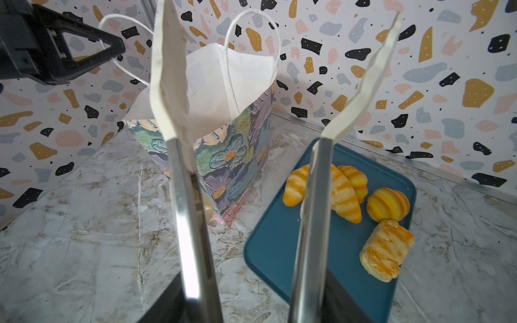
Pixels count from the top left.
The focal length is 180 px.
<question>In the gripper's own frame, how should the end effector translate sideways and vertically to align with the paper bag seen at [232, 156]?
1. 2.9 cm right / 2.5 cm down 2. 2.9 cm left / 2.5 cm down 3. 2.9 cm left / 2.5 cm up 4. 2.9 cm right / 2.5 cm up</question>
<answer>2</answer>
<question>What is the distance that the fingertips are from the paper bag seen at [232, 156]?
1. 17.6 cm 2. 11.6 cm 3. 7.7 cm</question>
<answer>1</answer>
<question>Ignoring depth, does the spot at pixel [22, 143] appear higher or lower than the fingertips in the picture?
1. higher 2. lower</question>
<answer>1</answer>
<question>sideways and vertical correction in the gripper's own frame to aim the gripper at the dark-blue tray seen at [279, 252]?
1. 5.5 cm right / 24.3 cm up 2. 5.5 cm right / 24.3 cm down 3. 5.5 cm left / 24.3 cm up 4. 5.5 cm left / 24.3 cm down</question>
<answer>2</answer>
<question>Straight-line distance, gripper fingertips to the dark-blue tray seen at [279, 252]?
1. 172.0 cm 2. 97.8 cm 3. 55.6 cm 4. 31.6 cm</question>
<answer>4</answer>
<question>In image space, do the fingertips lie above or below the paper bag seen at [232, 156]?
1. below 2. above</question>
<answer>1</answer>
